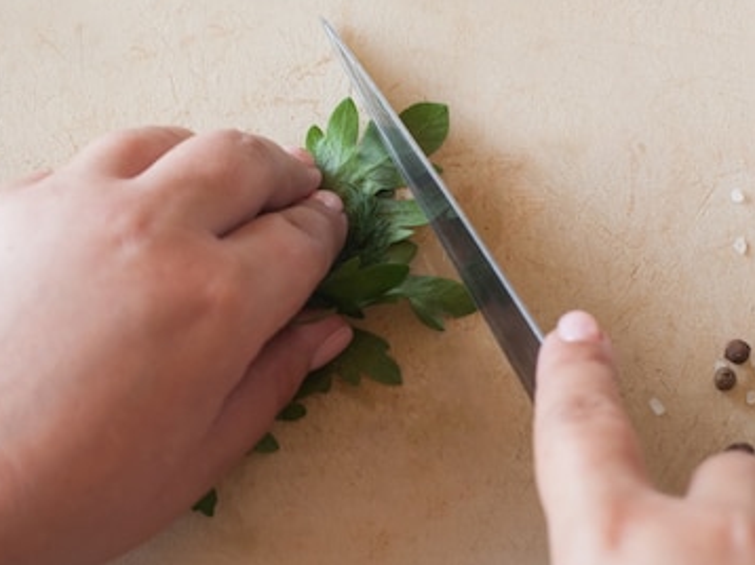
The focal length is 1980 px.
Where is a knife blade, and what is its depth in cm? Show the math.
Location: (450, 222)
Edges: (323, 20), (530, 399)
Apparent span = sqrt((530 - 323)^2 + (399 - 20)^2) = 432 px
Physical span: about 11.0 cm
Depth = focal length * physical span / apparent span = 1980 * 11.0 / 432 = 50.4 cm
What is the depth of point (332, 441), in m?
0.510
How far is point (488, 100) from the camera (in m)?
0.541
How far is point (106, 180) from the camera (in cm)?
48.3
